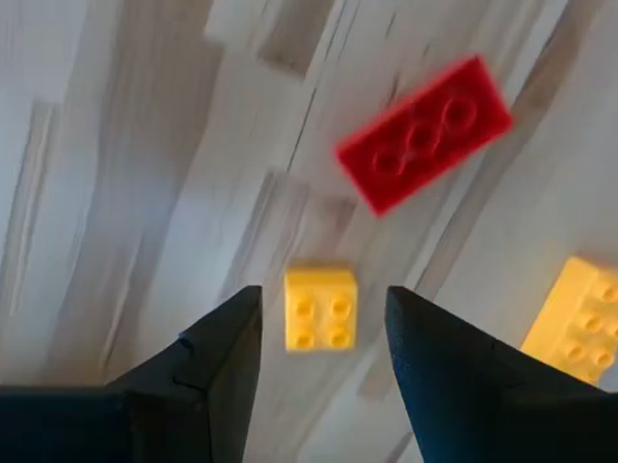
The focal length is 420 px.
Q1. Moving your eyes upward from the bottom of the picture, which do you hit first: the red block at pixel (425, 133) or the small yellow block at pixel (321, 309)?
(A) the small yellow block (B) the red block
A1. (A)

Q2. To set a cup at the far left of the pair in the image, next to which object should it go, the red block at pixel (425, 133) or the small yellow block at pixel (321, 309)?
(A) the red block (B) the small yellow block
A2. (B)

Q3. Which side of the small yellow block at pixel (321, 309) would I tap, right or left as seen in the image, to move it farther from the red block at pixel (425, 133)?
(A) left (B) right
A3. (B)

